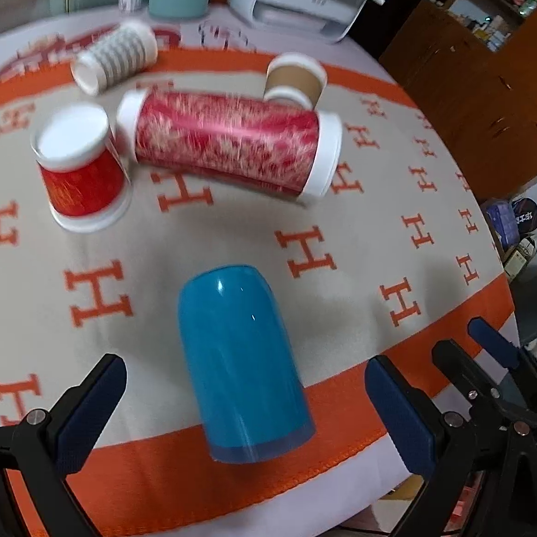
### Rotating the picture 90 degrees counterclockwise, which would sit farther left, the blue cup at column 255, row 415 or the large red cup at column 86, row 179?
the large red cup

### If the large red cup at column 86, row 179 tows the blue cup at column 255, row 415 behind it, which way is the pair heading in the image, left or right?
left

### Suppose the image were accidentally flipped horizontally. Would the large red cup at column 86, row 179 then show up to the right or left of the blue cup at column 255, row 415?
right

